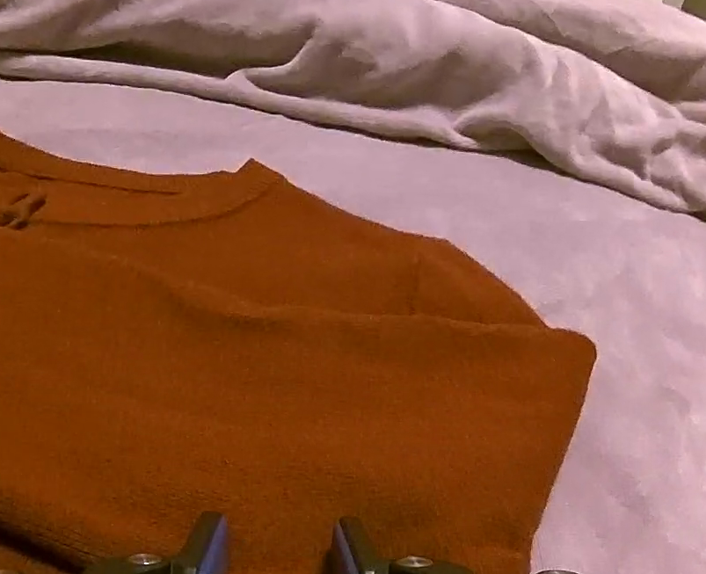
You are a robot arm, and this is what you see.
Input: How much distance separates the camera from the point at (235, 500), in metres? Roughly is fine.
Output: 0.14 m
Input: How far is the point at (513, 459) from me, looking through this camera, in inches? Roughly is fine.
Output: 8 in
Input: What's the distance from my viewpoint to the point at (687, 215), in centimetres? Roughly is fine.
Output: 55 cm
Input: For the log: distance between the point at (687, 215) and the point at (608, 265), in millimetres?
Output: 234 mm
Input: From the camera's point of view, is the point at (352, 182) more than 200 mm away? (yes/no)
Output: yes
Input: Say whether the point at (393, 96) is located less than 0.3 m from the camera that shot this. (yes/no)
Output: no
